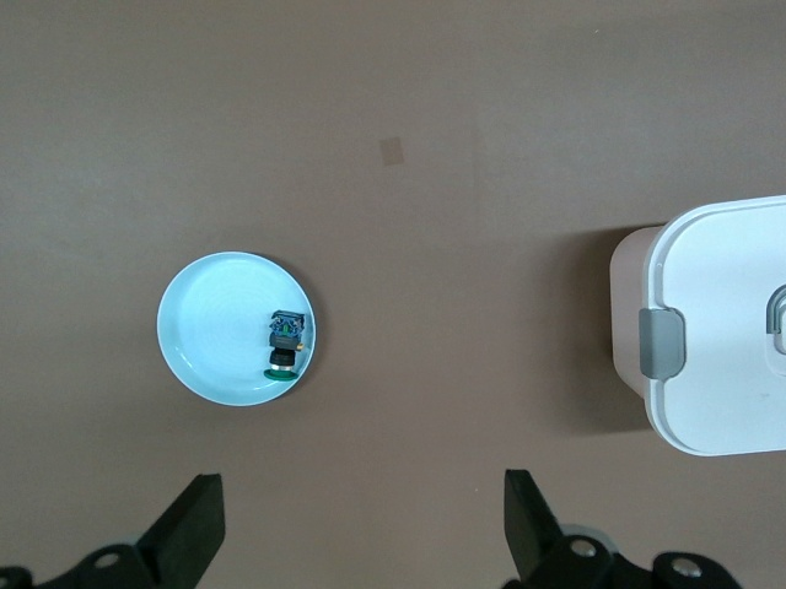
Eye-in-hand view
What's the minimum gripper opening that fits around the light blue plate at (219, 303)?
about 184 mm
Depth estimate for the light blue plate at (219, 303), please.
about 569 mm
